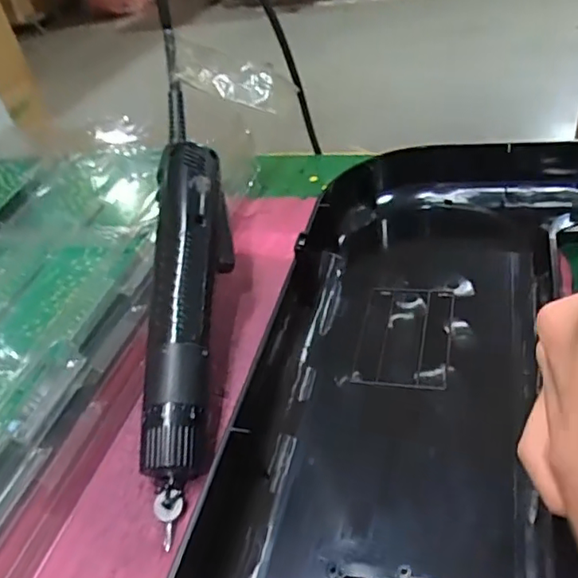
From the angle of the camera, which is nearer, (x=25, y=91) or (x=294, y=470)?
(x=294, y=470)

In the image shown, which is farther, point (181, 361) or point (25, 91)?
point (25, 91)

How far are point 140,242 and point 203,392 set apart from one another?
136 mm

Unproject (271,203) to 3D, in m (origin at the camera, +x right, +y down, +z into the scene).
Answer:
(-0.014, -0.069, 0.472)

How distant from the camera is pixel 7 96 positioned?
1.342m

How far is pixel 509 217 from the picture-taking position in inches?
15.54

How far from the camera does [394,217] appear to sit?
0.416m

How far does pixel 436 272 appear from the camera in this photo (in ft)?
1.263

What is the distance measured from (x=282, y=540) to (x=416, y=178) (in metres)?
0.262

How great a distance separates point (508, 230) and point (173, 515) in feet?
0.897

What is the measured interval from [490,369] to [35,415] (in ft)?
0.765

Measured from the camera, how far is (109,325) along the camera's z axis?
33.1 cm

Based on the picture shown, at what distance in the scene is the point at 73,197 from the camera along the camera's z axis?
17.98 inches

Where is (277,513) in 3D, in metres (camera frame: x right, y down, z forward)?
(-0.005, 0.102, 0.266)

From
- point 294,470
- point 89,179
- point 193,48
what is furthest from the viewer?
point 89,179

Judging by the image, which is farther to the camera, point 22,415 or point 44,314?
point 44,314

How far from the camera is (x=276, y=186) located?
1.643 feet

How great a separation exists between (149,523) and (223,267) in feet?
0.473

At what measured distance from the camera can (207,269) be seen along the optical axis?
1.060 feet

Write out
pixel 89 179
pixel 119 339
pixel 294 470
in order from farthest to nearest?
pixel 89 179
pixel 119 339
pixel 294 470

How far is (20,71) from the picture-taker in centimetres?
131.3

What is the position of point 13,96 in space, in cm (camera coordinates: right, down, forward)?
(-63.3, -44.3, 134.9)

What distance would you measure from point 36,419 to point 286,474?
0.128m
